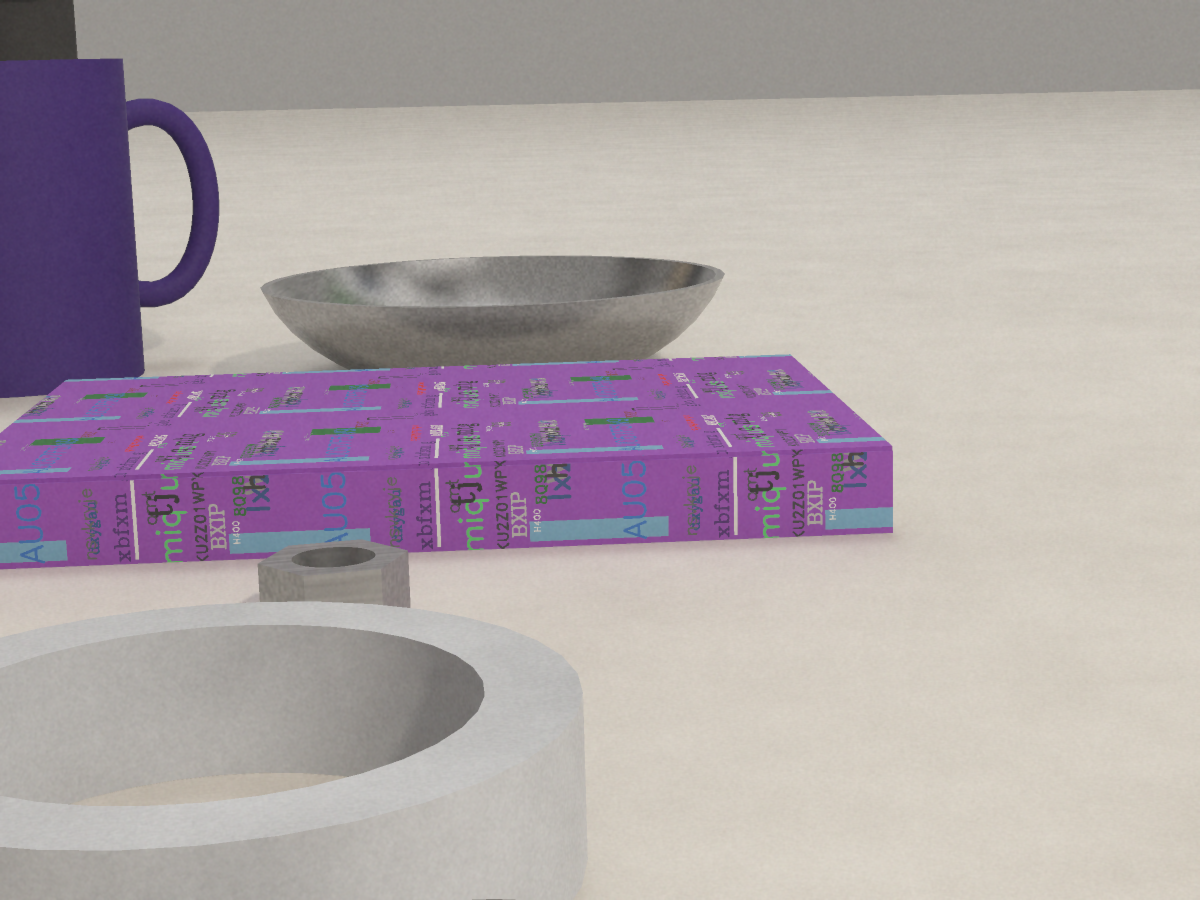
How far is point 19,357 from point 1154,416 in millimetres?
372

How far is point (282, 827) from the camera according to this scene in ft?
0.741

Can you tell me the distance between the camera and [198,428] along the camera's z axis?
499mm

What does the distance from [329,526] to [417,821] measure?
0.726 ft

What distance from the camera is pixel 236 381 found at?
0.572 meters

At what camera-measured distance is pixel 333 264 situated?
1.104 meters

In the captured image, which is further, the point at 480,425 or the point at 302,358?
the point at 302,358

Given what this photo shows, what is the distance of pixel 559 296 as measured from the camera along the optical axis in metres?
0.753

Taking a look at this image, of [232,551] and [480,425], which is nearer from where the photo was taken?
[232,551]

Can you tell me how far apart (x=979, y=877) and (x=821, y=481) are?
0.637 ft

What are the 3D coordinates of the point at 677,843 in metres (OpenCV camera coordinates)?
(0.011, 0.055, 0.280)

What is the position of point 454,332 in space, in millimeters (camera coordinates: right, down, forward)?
(-45, -36, 617)

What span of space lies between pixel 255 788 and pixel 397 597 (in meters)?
0.089

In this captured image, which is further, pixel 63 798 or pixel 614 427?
pixel 614 427

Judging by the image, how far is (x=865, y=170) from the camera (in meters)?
1.841

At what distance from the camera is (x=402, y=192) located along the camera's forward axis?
5.581 feet

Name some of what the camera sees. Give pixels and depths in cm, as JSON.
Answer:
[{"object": "bowl", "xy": [493, 325], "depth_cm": 61.5}]

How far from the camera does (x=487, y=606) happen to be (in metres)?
0.405
